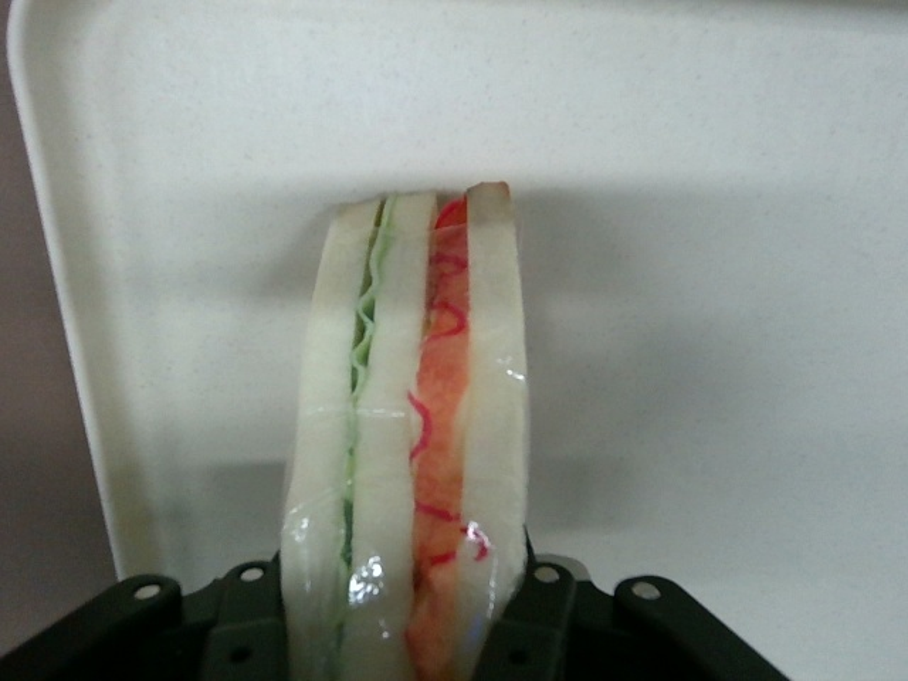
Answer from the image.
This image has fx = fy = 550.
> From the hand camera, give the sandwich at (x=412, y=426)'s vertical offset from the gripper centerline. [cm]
5 up
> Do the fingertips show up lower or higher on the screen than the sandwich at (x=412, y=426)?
lower
